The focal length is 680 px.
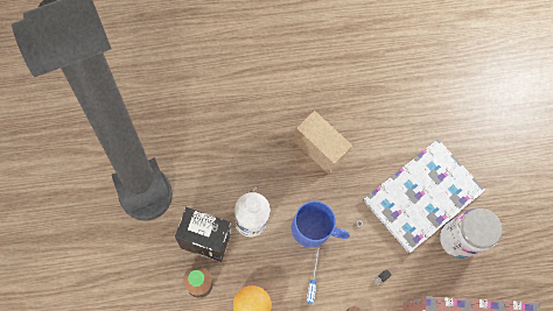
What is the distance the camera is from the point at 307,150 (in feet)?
4.917

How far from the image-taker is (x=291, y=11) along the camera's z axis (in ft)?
5.290

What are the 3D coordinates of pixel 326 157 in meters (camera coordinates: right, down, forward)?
(0.102, 0.005, 1.437)

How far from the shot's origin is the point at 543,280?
58.06 inches

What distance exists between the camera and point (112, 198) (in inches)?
57.61

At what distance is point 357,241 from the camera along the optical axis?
1.472 meters

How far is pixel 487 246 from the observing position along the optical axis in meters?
1.343

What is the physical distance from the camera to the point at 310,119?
1.448 meters

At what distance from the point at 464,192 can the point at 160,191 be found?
2.125ft

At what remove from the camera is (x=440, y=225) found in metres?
1.476

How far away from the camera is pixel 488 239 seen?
4.418ft

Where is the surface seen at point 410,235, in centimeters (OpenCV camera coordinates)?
(27.9, 16.9, 146.6)

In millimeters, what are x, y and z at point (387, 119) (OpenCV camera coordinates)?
(246, -80, 1552)
